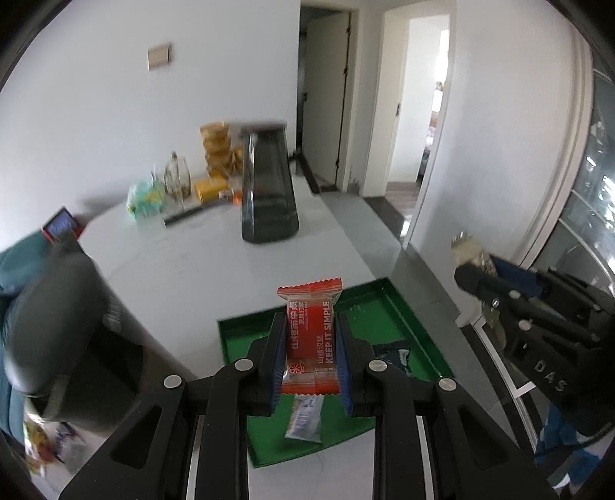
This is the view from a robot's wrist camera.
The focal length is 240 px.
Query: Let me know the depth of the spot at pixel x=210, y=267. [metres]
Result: The spot at pixel x=210, y=267 is at a depth of 0.446 m.
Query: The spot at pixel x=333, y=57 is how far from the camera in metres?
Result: From where the picture was taken, the spot at pixel x=333, y=57 is about 1.698 m away.
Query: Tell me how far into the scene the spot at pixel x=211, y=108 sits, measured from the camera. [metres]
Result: Seen from the camera, the spot at pixel x=211, y=108 lies at a depth of 0.629 m.
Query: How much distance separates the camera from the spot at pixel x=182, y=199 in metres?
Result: Measured from the camera, the spot at pixel x=182, y=199 is 0.648 m away.
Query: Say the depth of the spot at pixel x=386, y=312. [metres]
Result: The range from the camera to the spot at pixel x=386, y=312 is 0.382 m.
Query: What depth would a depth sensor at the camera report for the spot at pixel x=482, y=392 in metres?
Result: Along the camera's viewing axis, the spot at pixel x=482, y=392 is 0.876 m out.
